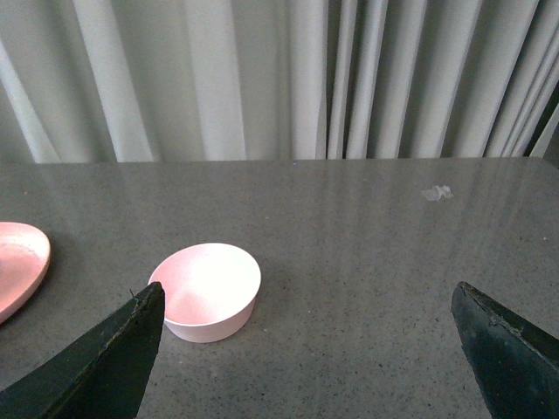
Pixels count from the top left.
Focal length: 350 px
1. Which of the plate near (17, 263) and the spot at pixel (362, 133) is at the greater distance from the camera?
the spot at pixel (362, 133)
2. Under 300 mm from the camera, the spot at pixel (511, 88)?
no
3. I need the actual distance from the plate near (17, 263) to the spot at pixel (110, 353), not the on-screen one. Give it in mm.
487 mm
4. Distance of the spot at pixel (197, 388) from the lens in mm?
314 mm
